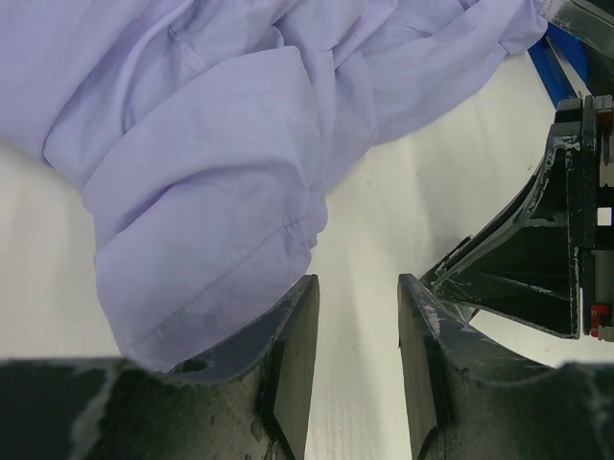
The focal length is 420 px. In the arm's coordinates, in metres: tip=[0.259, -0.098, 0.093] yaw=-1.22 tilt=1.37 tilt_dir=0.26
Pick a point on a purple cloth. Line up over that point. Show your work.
Purple cloth: at (190, 144)
Spot straight below the gripper: (295, 335)
Gap right in the picture ≈ -0.065 m
Gap up in the picture ≈ 0.053 m
Picture right, in the arm's axes = (cos(yaw), sin(yaw)) = (cos(-1.22), sin(-1.22)) = (0.344, -0.939)
Picture up, in the arm's axes = (-sin(yaw), cos(yaw)) = (0.939, 0.344)
Move = gap right · picture right + gap up · picture up = -0.065 · (0.344, -0.939) + 0.053 · (0.939, 0.344) = (0.027, 0.079) m
New position = tip + move = (0.259, -0.098) + (0.027, 0.079) = (0.286, -0.019) m
Distance to move = √(0.027² + 0.079²) = 0.083 m
Already lined up (within 0.02 m)? 0.083 ≥ 0.02, so no
